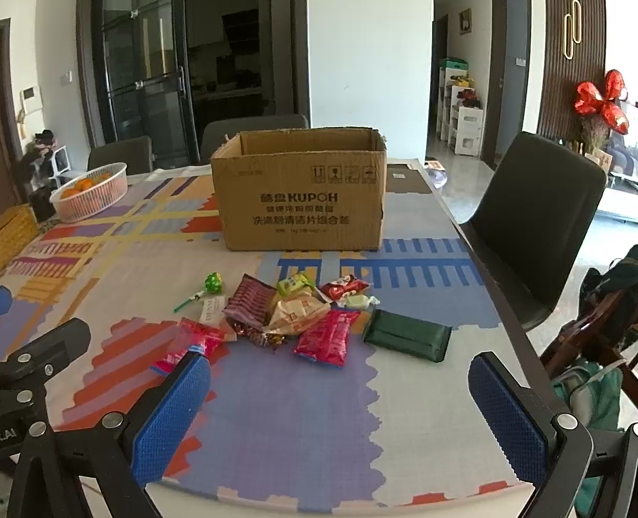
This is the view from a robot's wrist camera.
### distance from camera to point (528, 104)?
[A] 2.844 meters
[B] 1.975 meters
[B] 1.975 meters

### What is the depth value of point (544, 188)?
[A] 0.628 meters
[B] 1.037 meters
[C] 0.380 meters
[A] 0.628 meters

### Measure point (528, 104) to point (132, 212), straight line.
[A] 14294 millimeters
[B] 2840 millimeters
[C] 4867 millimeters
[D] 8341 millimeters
[B] 2840 millimeters

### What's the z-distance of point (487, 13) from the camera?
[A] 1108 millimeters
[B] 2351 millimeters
[B] 2351 millimeters

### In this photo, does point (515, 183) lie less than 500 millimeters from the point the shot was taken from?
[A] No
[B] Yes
[A] No

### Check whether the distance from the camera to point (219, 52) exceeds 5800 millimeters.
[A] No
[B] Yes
[A] No

